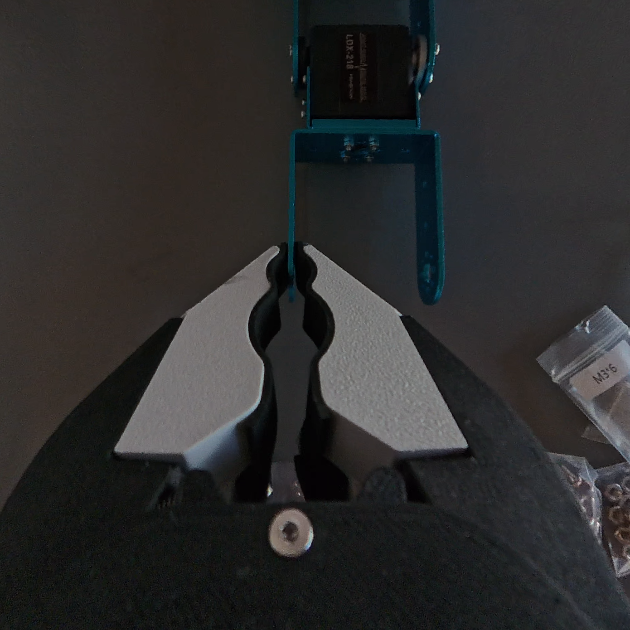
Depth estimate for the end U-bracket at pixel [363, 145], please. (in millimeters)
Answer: around 138 millimeters
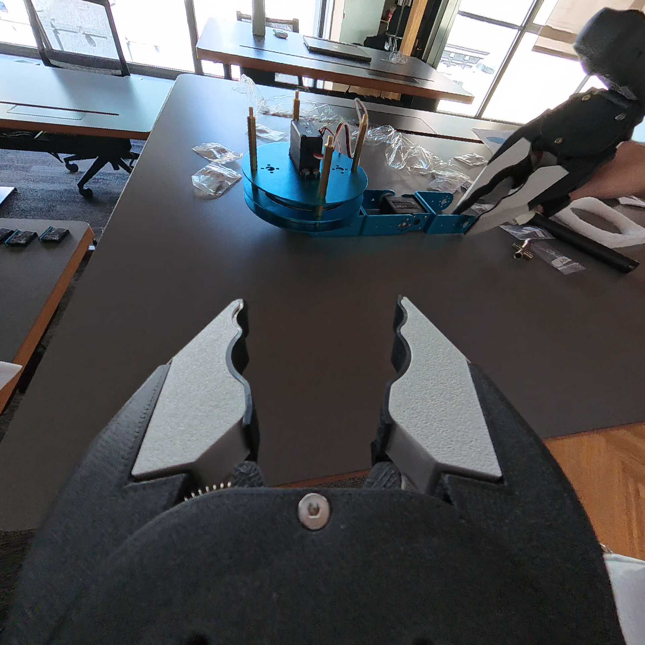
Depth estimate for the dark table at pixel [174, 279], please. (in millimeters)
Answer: around 226 millimeters
